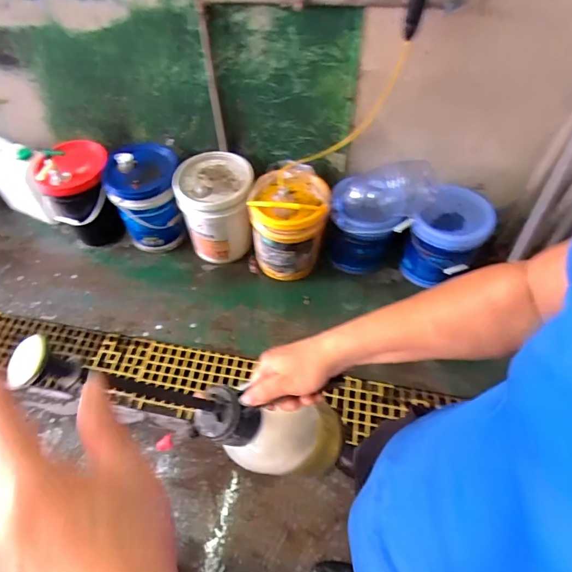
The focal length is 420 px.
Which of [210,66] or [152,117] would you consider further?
[152,117]

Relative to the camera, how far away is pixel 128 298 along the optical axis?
1777 millimetres

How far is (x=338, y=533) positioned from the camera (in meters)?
1.291

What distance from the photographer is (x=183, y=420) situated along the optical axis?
148.0 centimetres

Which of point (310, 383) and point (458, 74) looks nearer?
point (310, 383)

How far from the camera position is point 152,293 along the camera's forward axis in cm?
179.9

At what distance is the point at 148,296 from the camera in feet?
5.862

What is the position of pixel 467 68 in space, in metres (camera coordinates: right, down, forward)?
(0.569, -0.695, 1.448)

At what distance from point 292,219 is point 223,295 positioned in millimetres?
492

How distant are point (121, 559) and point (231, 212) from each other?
1570 mm

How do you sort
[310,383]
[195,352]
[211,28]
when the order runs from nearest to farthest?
[310,383] < [211,28] < [195,352]

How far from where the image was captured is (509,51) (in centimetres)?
143.1

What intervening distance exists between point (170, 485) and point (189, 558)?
229 mm

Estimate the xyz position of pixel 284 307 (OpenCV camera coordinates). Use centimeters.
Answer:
(-1.8, 9.5, 182.6)

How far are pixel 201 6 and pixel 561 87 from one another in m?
1.223

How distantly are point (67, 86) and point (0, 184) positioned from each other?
60.7cm

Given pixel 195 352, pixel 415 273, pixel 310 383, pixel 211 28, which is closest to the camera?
pixel 310 383

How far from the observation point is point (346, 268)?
1.908 meters

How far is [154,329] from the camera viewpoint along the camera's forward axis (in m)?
1.680

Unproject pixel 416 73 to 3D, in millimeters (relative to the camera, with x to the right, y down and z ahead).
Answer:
(407, -681, 1432)

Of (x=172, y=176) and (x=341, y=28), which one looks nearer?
(x=341, y=28)

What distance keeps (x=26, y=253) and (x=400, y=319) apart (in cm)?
187.3

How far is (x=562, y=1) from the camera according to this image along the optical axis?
1342mm
